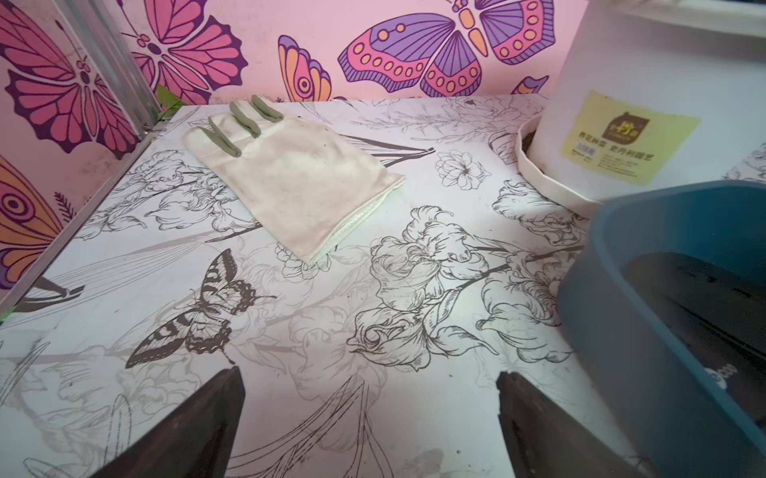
[request] how much distance between gripper fingers and the yellow label
In mm, please.
[reply] 236 mm
